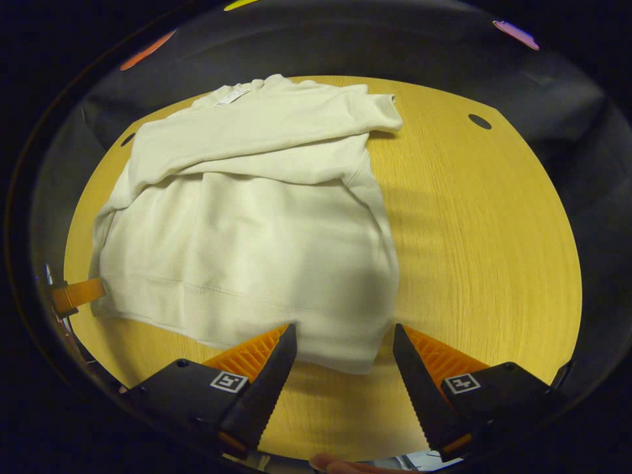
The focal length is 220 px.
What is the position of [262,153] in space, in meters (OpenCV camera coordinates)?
(-0.060, -0.100, 0.206)

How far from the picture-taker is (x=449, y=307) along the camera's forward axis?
0.151 m

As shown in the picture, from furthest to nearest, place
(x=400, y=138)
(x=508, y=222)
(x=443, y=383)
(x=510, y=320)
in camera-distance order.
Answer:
1. (x=400, y=138)
2. (x=508, y=222)
3. (x=510, y=320)
4. (x=443, y=383)

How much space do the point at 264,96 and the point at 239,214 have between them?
0.289 m

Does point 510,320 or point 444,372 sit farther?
point 510,320

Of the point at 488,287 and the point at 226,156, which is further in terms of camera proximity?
the point at 226,156

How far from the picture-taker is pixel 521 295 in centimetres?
14.1

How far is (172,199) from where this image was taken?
0.195 m

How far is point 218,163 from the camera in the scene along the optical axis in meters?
0.194

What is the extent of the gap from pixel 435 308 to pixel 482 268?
0.240ft

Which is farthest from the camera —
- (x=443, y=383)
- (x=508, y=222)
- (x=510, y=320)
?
(x=508, y=222)

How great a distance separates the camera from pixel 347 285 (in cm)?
16.0

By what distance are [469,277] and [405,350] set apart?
11.3 cm

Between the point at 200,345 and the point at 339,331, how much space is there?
5.22 inches

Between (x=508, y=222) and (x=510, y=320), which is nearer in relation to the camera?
(x=510, y=320)

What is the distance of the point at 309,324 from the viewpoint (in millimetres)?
150

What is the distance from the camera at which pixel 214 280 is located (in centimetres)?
16.0

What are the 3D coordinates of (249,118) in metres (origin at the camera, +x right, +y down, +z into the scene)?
(-0.106, -0.199, 0.257)

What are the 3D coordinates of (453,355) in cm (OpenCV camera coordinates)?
(7.4, 7.6, 8.1)

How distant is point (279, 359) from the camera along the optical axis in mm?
103

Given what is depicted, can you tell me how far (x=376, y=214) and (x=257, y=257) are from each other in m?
0.110

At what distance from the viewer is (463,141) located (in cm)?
23.8

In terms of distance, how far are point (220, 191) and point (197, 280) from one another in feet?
0.315
